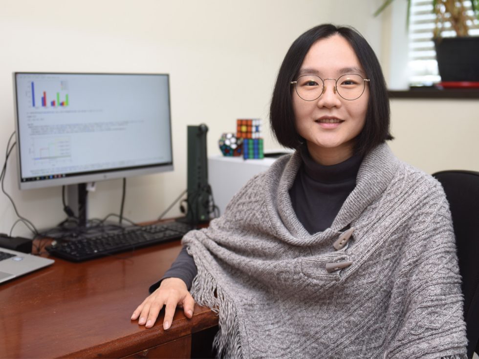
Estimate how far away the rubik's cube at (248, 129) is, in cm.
196.1
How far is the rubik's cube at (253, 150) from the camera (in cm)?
191.4
